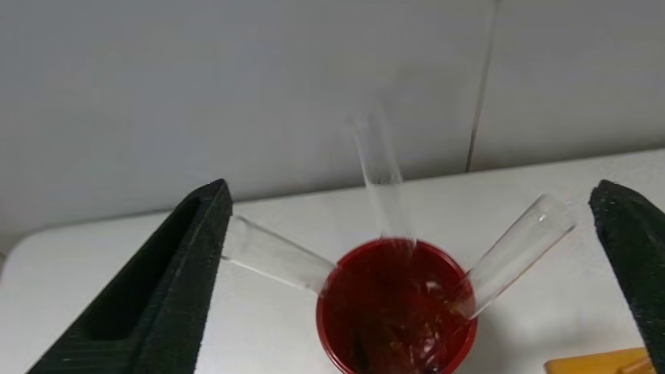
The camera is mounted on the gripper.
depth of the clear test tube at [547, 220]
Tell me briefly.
Its depth is about 362 mm.
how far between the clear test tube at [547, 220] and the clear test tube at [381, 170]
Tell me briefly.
Estimated: 134 mm.
